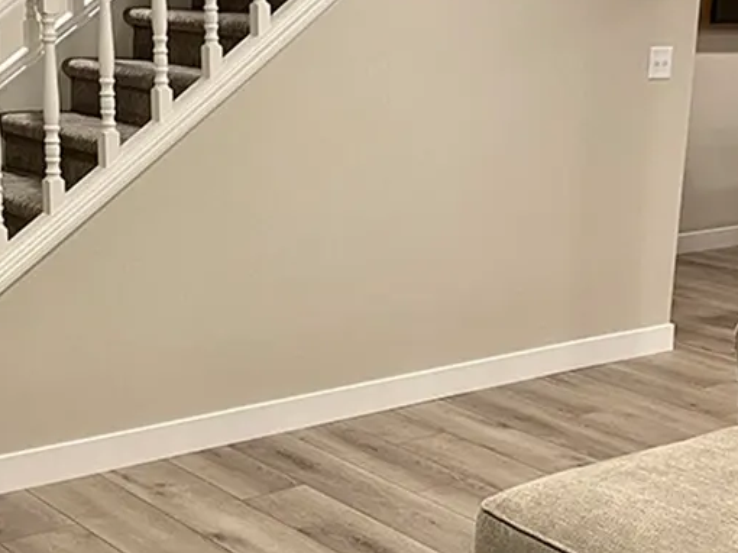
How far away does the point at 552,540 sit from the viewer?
2372mm

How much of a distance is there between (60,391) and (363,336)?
41.3 inches

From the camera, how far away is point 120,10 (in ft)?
16.4

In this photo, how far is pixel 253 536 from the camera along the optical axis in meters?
3.48

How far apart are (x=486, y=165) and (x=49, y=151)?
60.4 inches

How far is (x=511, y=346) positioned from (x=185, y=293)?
134cm

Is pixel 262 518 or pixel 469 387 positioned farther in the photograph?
pixel 469 387

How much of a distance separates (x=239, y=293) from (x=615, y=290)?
164 cm

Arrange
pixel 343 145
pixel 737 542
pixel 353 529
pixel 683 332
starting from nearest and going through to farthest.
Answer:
pixel 737 542 → pixel 353 529 → pixel 343 145 → pixel 683 332

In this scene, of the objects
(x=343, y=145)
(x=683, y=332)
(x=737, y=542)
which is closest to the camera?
(x=737, y=542)

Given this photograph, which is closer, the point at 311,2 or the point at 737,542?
the point at 737,542

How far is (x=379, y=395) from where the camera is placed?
452 cm

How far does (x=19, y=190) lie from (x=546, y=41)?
1.76m

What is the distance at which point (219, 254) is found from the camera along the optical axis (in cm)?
403

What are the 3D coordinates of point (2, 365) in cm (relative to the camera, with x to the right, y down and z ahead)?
(-95, 23, 367)

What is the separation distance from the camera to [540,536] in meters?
2.39

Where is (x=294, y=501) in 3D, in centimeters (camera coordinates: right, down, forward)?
(-20, 59, 372)

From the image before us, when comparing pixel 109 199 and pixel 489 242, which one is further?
pixel 489 242

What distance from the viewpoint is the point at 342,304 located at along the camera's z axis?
436 centimetres

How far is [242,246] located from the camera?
408cm

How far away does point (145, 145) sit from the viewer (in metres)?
3.81

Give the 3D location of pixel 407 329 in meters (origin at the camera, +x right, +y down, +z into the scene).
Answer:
(0.12, 0.17, 4.56)

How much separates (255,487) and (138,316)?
1.88 feet
